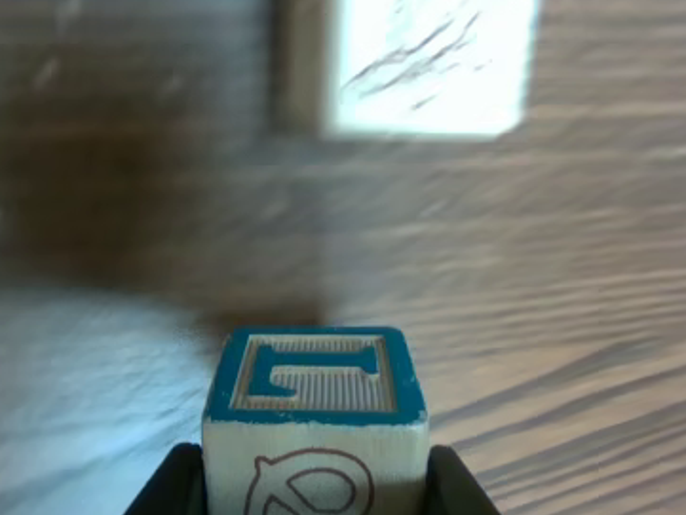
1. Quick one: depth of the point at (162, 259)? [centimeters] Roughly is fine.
About 11 centimeters from the camera.
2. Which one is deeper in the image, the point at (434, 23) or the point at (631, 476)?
I'd go with the point at (631, 476).
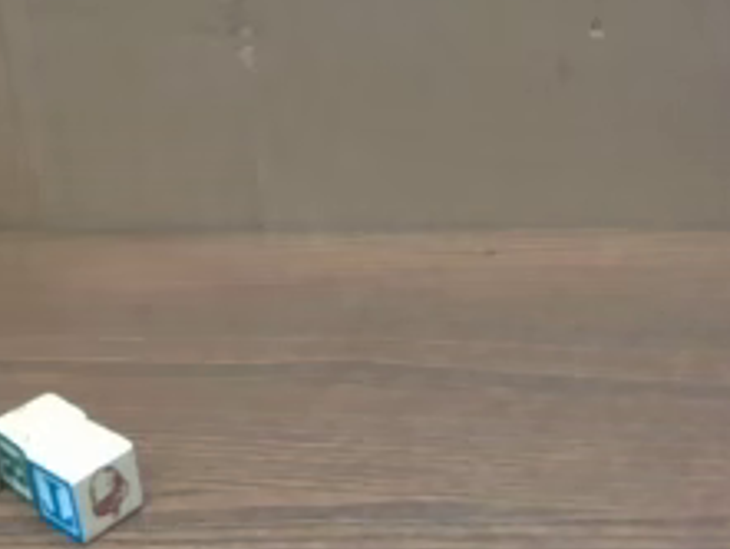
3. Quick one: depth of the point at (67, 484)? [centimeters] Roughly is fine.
About 39 centimeters from the camera.
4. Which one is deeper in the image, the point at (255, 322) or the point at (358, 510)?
I'd go with the point at (255, 322).
